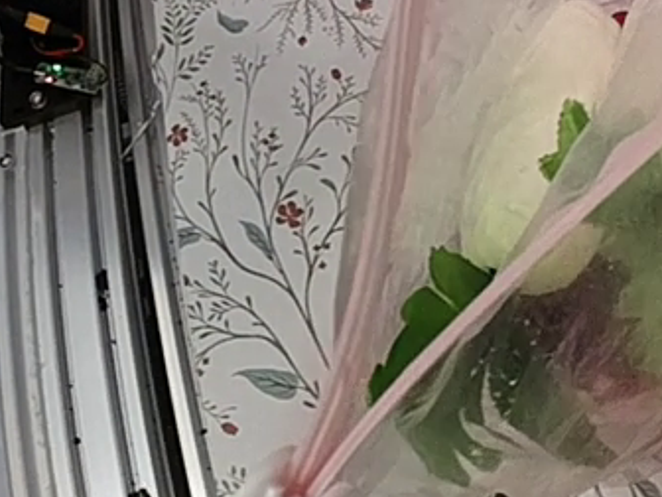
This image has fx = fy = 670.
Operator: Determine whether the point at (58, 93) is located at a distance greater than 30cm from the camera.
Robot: Yes
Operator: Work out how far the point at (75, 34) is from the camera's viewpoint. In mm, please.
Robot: 393mm
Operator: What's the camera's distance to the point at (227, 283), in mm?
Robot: 362mm
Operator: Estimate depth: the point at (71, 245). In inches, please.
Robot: 15.1in
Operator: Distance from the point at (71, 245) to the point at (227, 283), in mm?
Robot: 103mm
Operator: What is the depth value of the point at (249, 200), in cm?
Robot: 37.9cm
